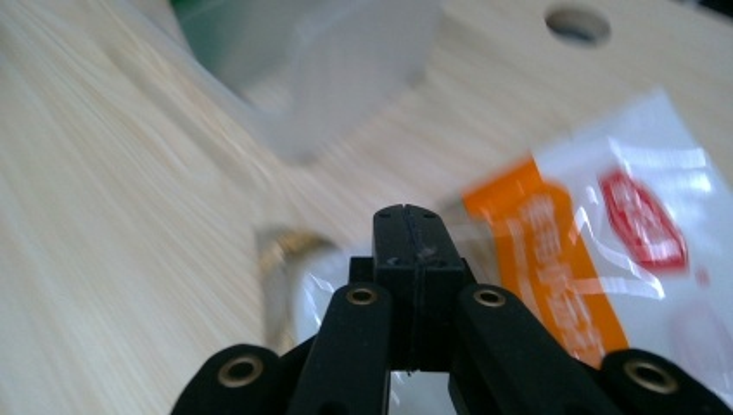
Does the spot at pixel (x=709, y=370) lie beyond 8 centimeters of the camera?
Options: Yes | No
Yes

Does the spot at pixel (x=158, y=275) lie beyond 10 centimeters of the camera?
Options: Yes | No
Yes

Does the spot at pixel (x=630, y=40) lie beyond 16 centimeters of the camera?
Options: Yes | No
Yes

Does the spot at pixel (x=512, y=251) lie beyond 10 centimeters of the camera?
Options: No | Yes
Yes

